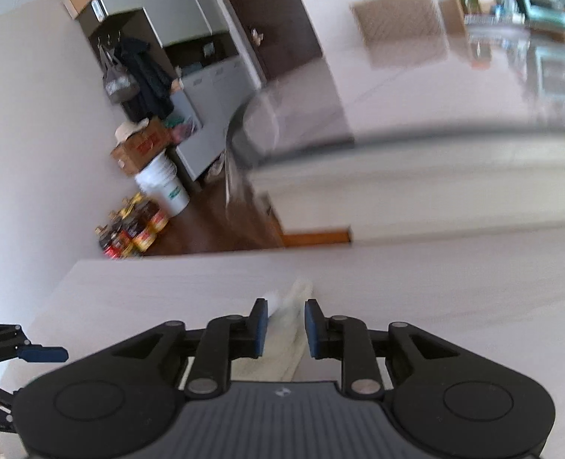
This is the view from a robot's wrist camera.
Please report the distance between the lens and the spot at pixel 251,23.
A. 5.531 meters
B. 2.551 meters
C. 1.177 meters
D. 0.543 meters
B

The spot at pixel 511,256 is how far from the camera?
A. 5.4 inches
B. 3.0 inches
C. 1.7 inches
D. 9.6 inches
A

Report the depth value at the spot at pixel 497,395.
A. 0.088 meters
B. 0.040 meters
B

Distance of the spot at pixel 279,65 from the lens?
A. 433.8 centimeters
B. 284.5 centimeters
B

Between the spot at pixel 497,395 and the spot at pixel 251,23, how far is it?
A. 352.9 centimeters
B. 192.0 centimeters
A

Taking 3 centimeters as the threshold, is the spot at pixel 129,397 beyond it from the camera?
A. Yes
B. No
A

